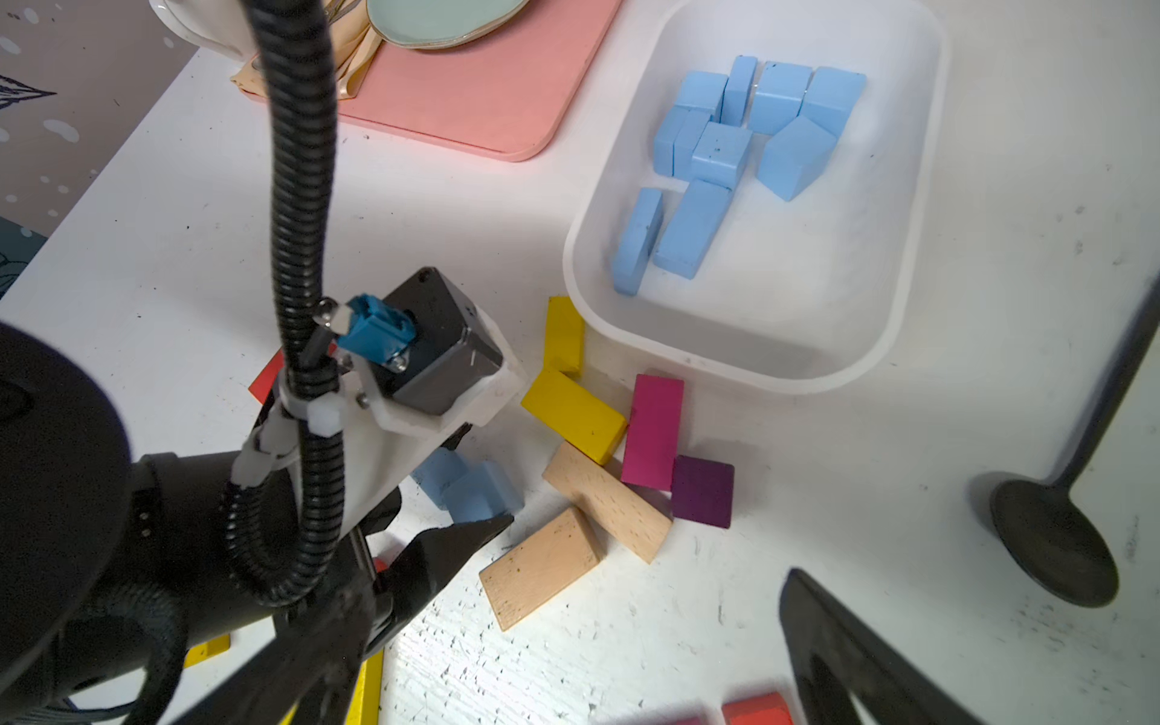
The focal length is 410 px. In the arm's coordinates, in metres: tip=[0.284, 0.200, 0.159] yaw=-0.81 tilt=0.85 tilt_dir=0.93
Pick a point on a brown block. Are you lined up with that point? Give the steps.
Brown block: pixel (606, 499)
Where the gripper would land if it went straight down: (626, 555)
Offset right in the picture ≈ -0.009 m
Offset up in the picture ≈ 0.027 m
Picture right, in the arm's axes = (cos(yaw), sin(yaw)) = (cos(-0.81), sin(-0.81)) = (0.689, -0.724)
Picture up, in the arm's axes = (-sin(yaw), cos(yaw)) = (0.724, 0.689)
Move = offset right × picture right + offset up × picture up = -0.009 × (0.689, -0.724) + 0.027 × (0.724, 0.689) = (0.013, 0.025) m
Goal = tip + move = (0.284, 0.200) + (0.013, 0.025) = (0.297, 0.225) m
Distance to move = √(0.013² + 0.025²) = 0.028 m
Lined up (within 0.02 m)? 0.028 ≥ 0.02, so no
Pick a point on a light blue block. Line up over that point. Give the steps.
Light blue block: pixel (690, 230)
Where the gripper would land if it went straight down: (626, 555)
Offset right in the picture ≈ 0.051 m
Offset up in the picture ≈ 0.184 m
Picture right, in the arm's axes = (cos(yaw), sin(yaw)) = (cos(-0.81), sin(-0.81)) = (0.689, -0.724)
Picture up, in the arm's axes = (-sin(yaw), cos(yaw)) = (0.724, 0.689)
Move = offset right × picture right + offset up × picture up = 0.051 × (0.689, -0.724) + 0.184 × (0.724, 0.689) = (0.168, 0.090) m
Goal = tip + move = (0.284, 0.200) + (0.168, 0.090) = (0.452, 0.290) m
Distance to move = √(0.168² + 0.090²) = 0.191 m
Already lined up (within 0.02 m)? 0.191 ≥ 0.02, so no
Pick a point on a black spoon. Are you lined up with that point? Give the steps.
Black spoon: pixel (1053, 542)
Where the gripper would land if it went straight down: (626, 555)
Offset right in the picture ≈ 0.194 m
Offset up in the picture ≈ 0.010 m
Picture right, in the arm's axes = (cos(yaw), sin(yaw)) = (cos(-0.81), sin(-0.81)) = (0.689, -0.724)
Picture up, in the arm's axes = (-sin(yaw), cos(yaw)) = (0.724, 0.689)
Move = offset right × picture right + offset up × picture up = 0.194 × (0.689, -0.724) + 0.010 × (0.724, 0.689) = (0.141, -0.134) m
Goal = tip + move = (0.284, 0.200) + (0.141, -0.134) = (0.425, 0.066) m
Distance to move = √(0.141² + (-0.134)²) = 0.195 m
Lined up (within 0.02 m)? 0.195 ≥ 0.02, so no
